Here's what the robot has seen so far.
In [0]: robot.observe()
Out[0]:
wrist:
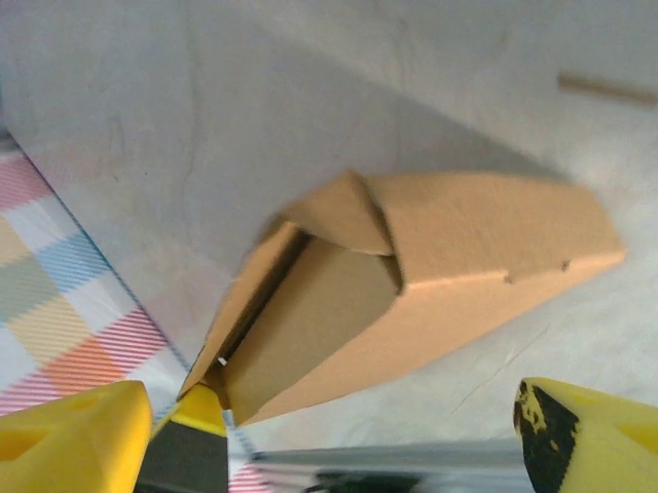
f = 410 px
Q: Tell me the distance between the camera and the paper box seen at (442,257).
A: 12.8cm
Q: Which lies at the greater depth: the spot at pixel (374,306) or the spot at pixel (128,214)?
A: the spot at pixel (128,214)
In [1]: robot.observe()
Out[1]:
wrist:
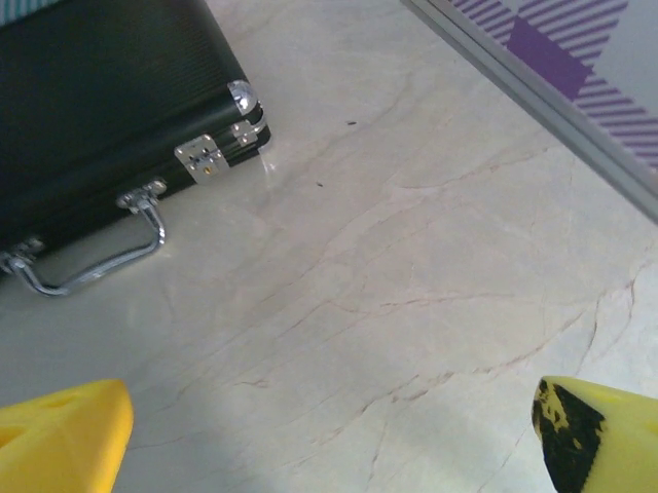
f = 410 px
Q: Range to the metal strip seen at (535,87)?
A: 33.4cm
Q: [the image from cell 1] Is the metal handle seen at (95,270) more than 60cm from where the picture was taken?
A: no
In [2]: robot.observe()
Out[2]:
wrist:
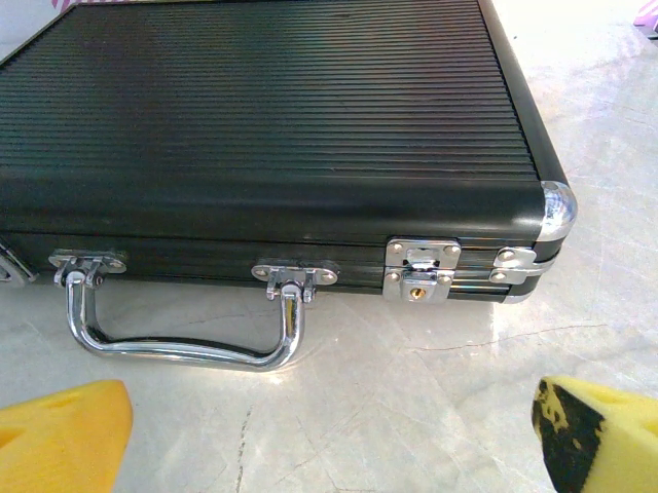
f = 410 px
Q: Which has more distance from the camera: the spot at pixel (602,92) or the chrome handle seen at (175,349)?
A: the spot at pixel (602,92)
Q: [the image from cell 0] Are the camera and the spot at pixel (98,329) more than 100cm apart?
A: no
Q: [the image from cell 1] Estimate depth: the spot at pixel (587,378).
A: 21.8cm
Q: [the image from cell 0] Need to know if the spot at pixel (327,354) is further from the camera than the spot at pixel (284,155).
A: no
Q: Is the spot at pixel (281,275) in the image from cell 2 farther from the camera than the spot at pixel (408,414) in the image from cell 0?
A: no
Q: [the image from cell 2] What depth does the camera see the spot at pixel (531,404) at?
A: 15.4cm
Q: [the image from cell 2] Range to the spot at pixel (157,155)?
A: 16.5cm
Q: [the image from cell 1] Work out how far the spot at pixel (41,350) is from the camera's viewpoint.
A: 27.7cm
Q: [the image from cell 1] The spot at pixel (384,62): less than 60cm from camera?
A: yes
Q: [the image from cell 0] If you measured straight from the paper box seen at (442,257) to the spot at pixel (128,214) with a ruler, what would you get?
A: 52.2cm
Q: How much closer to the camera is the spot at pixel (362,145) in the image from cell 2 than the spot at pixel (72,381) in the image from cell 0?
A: 48.2cm
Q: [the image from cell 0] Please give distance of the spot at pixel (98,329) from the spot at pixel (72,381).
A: 9.0cm
